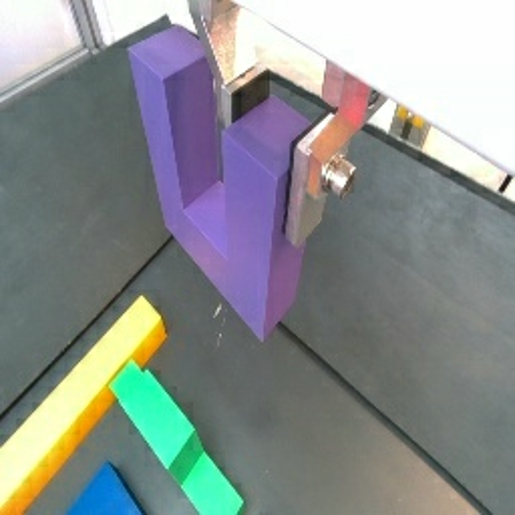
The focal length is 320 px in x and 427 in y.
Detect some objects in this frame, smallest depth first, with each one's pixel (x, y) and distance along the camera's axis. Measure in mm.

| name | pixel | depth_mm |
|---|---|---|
| green block | [165, 429] | 254 |
| green block | [208, 489] | 283 |
| yellow rectangular block | [35, 453] | 304 |

